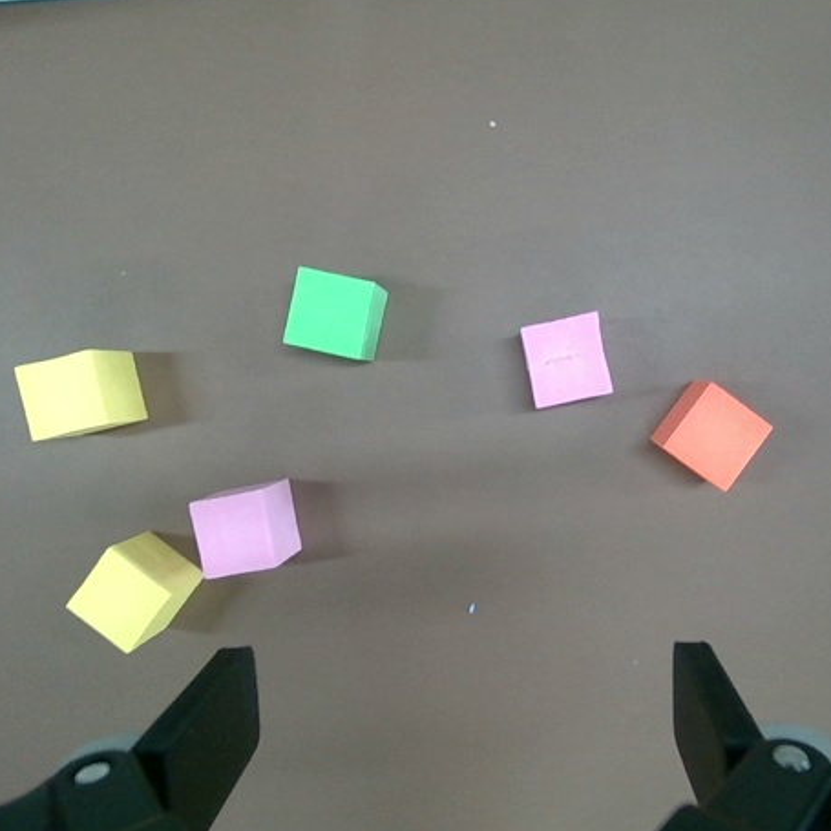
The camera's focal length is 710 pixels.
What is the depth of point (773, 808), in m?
0.093
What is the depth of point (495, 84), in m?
0.585
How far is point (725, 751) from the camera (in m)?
0.113
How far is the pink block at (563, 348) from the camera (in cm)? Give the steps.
Real size ≈ 6.2 cm
Edges: (558, 320), (574, 400)
Size in pixels = sqrt((574 - 558)^2 + (400 - 320)^2) = 82 px
Distance from the camera = focal length * real size / size in pixels = 710 * 6.2 / 82 = 53.7 cm
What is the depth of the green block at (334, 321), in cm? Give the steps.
Real size ≈ 6.0 cm
Edges: (327, 354), (344, 277)
Size in pixels = sqrt((344 - 327)^2 + (354 - 277)^2) = 79 px
Distance from the camera = focal length * real size / size in pixels = 710 * 6.0 / 79 = 53.9 cm
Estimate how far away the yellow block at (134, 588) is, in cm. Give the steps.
Real size ≈ 7.1 cm
Edges: (99, 562), (172, 617)
Size in pixels = sqrt((172 - 99)^2 + (617 - 562)^2) = 91 px
Distance from the camera = focal length * real size / size in pixels = 710 * 7.1 / 91 = 55.4 cm
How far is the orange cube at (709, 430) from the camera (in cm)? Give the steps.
Real size ≈ 7.0 cm
Edges: (675, 406), (750, 461)
Size in pixels = sqrt((750 - 675)^2 + (461 - 406)^2) = 93 px
Distance from the camera = focal length * real size / size in pixels = 710 * 7.0 / 93 = 53.4 cm
